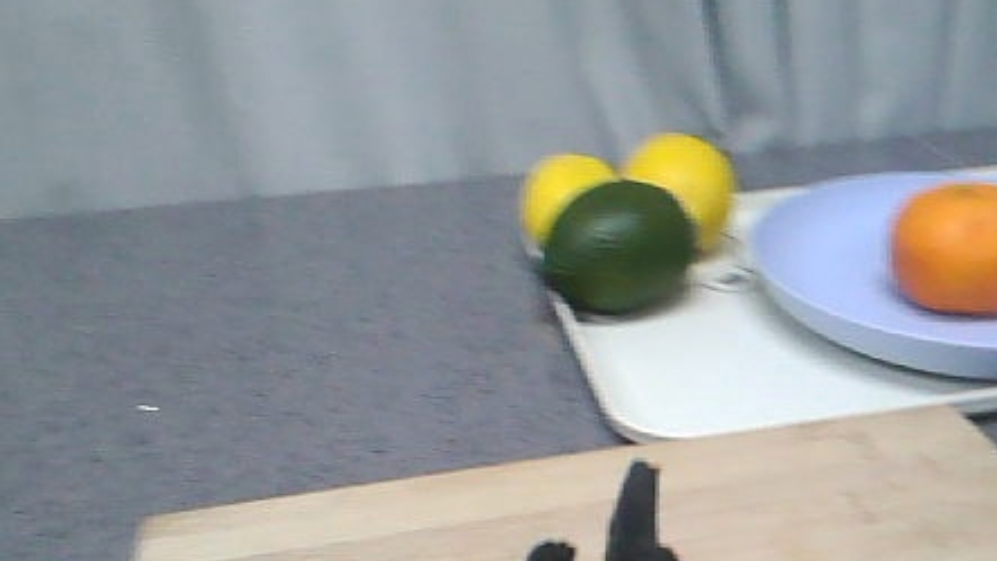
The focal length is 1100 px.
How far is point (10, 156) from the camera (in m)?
0.701
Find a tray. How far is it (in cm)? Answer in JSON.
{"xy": [710, 366], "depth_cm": 53.2}
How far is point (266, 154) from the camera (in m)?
0.741
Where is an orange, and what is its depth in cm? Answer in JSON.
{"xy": [964, 237], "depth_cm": 53.1}
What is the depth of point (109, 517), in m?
0.437
